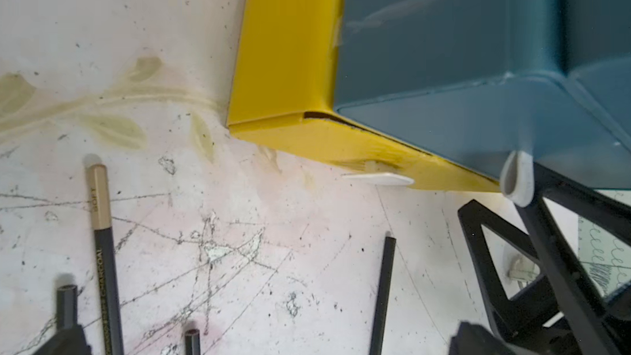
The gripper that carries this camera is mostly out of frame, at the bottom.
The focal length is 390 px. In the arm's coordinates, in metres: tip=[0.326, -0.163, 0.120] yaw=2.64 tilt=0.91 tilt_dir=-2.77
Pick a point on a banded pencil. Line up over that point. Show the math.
Banded pencil: pixel (106, 273)
Where the gripper would land: (125, 286)
Error right in the picture ≈ -0.011 m
Error up in the picture ≈ 0.007 m
Picture right, in the arm's axes = (cos(yaw), sin(yaw)) = (cos(2.64), sin(2.64)) = (-0.877, 0.481)
Picture up, in the arm's axes = (-sin(yaw), cos(yaw)) = (-0.481, -0.877)
Move = error right × picture right + error up × picture up = -0.011 × (-0.877, 0.481) + 0.007 × (-0.481, -0.877) = (0.006, -0.011) m
New position = tip + move = (0.326, -0.163) + (0.006, -0.011) = (0.332, -0.174) m
Length of the move = √(0.006² + (-0.011)²) = 0.013 m
Lined up to begin with (within 0.02 m)? 0.013 < 0.02, so yes
